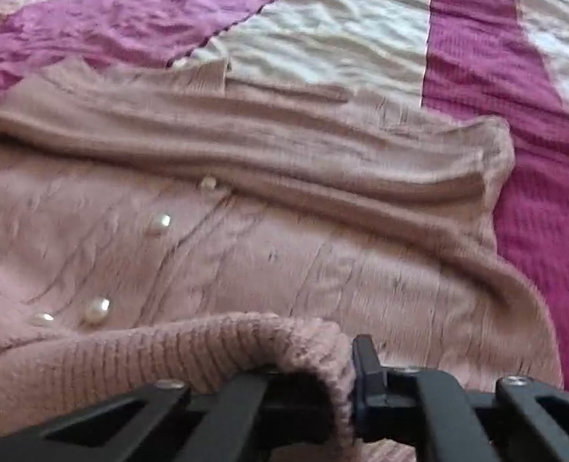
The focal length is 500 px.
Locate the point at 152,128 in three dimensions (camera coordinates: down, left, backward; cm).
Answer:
(-8.1, 10.6, -39.1)

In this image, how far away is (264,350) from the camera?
0.362ft

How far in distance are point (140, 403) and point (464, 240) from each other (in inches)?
9.70

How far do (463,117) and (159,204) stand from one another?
0.311 meters

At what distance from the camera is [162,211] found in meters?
0.308

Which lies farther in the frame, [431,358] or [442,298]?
[442,298]

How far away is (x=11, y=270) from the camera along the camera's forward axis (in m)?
0.265

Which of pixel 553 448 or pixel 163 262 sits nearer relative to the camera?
pixel 553 448

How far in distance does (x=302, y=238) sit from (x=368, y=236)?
0.143ft

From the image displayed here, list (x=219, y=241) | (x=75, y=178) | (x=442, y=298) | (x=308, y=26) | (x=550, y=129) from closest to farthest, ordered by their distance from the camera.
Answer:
(x=442, y=298) < (x=219, y=241) < (x=75, y=178) < (x=550, y=129) < (x=308, y=26)

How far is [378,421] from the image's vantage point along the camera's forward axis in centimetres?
9.3

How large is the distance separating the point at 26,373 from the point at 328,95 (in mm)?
411

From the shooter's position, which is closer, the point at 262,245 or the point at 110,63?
the point at 262,245

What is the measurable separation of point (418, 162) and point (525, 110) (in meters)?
0.216

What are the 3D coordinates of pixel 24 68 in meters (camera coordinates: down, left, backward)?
(-0.198, 0.329, -0.552)

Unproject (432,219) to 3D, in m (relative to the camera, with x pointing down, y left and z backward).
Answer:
(-0.007, -0.092, -0.309)

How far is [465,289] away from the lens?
10.39 inches

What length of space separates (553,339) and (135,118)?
343mm

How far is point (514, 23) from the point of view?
2.804 ft

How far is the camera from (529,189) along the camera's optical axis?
0.372 m

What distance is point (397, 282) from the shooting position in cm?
26.9

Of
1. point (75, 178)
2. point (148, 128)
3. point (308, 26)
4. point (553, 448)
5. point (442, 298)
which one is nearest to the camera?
point (553, 448)

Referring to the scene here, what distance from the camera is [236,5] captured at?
0.824m
